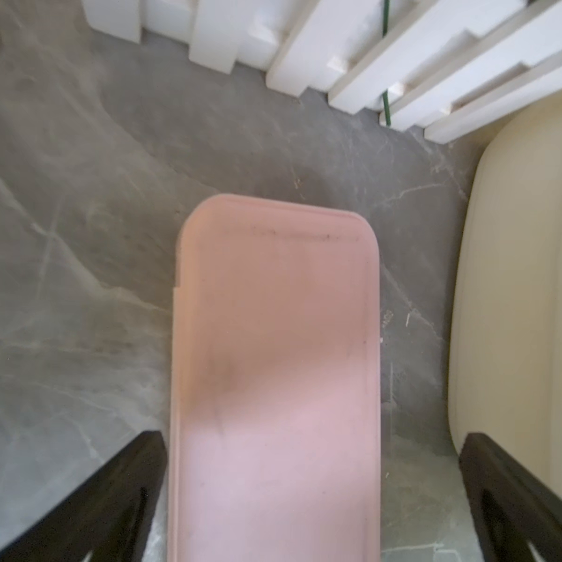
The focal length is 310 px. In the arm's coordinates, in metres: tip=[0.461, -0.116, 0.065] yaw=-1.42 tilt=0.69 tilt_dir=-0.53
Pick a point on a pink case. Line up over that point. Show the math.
Pink case: at (275, 379)
Going straight down, the gripper lands at: (272, 416)
Offset right in the image ~ 0.001 m
Offset up in the image ~ 0.013 m
Image right, in the arm's axes = (cos(yaw), sin(yaw)) = (cos(-1.42), sin(-1.42)) = (0.150, -0.989)
Image up, in the arm's axes = (-sin(yaw), cos(yaw)) = (0.989, 0.150)
Move = offset right * image right + offset up * image up = 0.001 * (0.150, -0.989) + 0.013 * (0.989, 0.150) = (0.013, 0.001) m
New position = tip + move = (0.461, -0.116) + (0.013, 0.001) = (0.474, -0.115) m
Length of the move = sqrt(0.013**2 + 0.001**2) = 0.013 m
Lined up before moving (within 0.02 m)? 0.013 < 0.02, so yes
